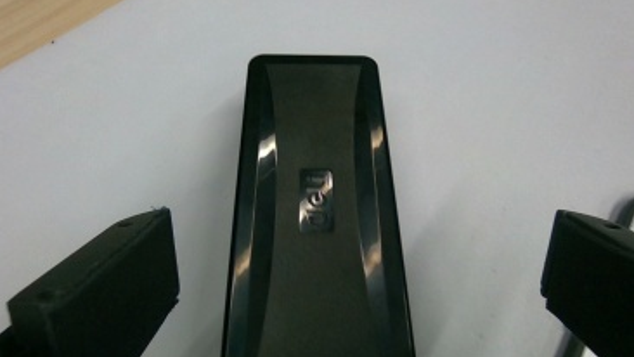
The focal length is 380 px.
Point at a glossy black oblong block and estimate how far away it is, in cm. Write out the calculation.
Location: (323, 250)
Opposite edges: (232, 230), (397, 230)
Size in pixels = 397 - 232 = 165 px
Real size ≈ 5.0 cm
Distance = focal length * real size / size in pixels = 380 * 5.0 / 165 = 11.5 cm
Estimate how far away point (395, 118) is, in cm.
17.3
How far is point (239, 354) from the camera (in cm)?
9.8
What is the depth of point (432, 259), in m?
0.14
